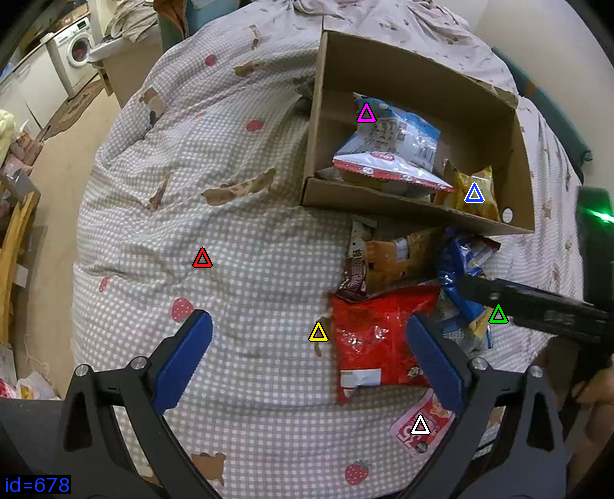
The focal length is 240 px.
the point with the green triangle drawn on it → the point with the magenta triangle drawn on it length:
298 millimeters
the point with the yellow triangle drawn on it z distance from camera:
194 millimeters
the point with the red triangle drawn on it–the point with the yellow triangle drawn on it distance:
121 millimeters
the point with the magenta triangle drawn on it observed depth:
224 millimeters
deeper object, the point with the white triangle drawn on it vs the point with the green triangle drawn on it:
The point with the green triangle drawn on it
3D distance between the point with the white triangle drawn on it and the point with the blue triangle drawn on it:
256 millimeters
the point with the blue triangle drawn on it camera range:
220 millimeters
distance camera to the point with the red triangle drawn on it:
197 millimeters
